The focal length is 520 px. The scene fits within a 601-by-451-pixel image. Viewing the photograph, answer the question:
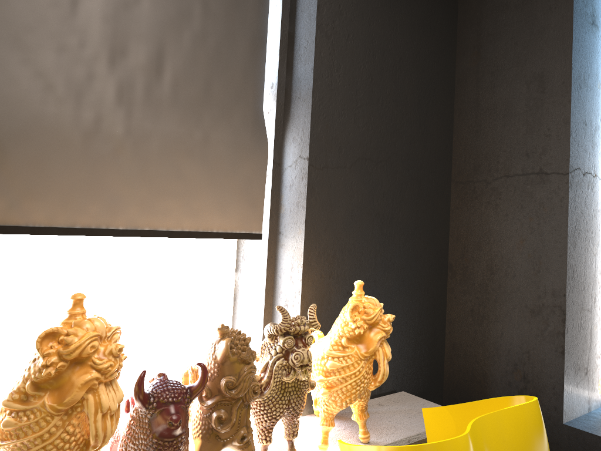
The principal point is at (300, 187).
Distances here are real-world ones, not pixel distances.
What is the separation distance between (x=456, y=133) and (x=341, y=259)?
114cm

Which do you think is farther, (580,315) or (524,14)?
(524,14)

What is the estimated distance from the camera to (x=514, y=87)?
2.83 metres

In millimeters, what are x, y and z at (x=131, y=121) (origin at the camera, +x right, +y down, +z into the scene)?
(-684, -267, 2098)

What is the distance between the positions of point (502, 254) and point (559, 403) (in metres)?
0.76

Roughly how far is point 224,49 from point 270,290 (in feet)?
3.81

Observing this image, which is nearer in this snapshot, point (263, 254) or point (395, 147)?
point (263, 254)

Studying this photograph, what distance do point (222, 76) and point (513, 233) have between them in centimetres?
172

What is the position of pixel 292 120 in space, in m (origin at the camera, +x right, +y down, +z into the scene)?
(-0.04, -0.33, 2.52)

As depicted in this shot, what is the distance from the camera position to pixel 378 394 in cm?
268

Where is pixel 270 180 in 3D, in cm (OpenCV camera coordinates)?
(-15, -4, 255)

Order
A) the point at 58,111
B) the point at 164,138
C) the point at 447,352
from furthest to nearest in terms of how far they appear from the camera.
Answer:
the point at 447,352, the point at 164,138, the point at 58,111

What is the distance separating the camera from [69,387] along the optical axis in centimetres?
129

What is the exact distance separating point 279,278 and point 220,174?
0.58m

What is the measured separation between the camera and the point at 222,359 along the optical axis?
1.61 m

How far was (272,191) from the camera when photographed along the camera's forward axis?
2.54 metres

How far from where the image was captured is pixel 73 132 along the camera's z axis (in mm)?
1959

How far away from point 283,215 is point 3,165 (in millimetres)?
1206

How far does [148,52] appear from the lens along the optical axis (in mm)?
2156

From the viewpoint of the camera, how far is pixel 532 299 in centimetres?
266

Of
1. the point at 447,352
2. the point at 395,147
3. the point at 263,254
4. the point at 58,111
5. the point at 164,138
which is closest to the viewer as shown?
the point at 58,111

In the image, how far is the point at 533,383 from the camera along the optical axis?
2618 mm

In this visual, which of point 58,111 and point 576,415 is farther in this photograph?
point 576,415
